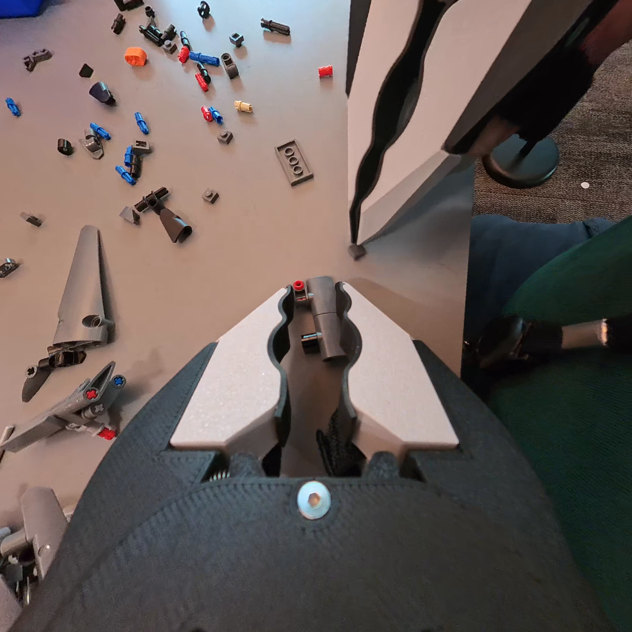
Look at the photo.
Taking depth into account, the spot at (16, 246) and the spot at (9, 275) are 2 cm apart.
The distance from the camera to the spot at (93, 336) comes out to 15 cm.
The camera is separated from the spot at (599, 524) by 9 cm.
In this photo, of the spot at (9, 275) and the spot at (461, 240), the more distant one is the spot at (9, 275).
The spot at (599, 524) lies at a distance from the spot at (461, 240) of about 13 cm.
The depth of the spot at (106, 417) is 15 cm.
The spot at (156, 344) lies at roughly 16 cm from the camera.
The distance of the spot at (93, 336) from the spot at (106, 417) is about 5 cm.
